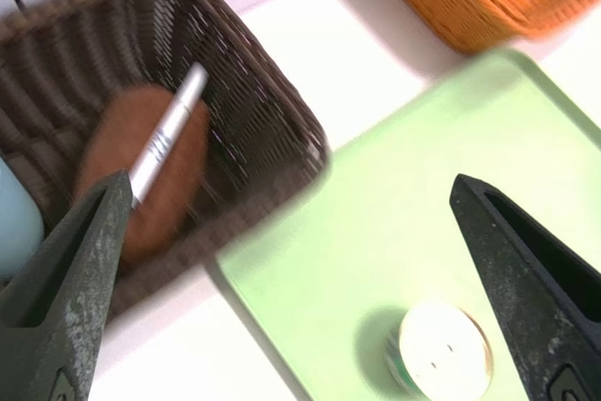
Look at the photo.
Input: Would you mind estimating how wide the short round tin can at x=444, y=354 is? Answer in a sentence.
Output: My estimate is 7.1 centimetres.
Input: From this vantage point, how far off is the short round tin can at x=444, y=354? Answer in a sentence.
Output: It's roughly 31.8 centimetres from the lens.
